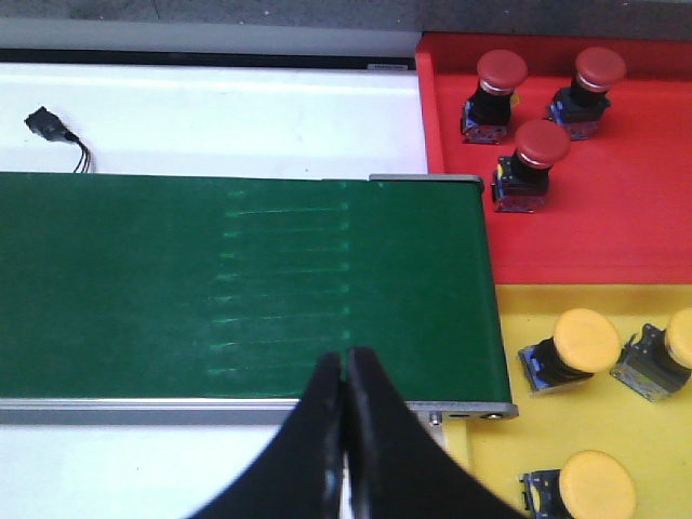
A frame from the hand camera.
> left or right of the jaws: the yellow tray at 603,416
right
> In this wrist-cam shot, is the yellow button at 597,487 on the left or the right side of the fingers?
right
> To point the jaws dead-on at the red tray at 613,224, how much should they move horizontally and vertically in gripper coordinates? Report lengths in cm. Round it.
right by 21; down by 6
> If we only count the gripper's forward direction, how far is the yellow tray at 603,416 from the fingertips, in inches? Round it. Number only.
8
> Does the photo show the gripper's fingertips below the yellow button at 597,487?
no
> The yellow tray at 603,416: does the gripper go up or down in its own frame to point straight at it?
down
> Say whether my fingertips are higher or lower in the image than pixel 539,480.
higher
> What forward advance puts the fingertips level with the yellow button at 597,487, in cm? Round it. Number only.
11
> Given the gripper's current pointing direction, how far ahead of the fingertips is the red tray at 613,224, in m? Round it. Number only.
0.31
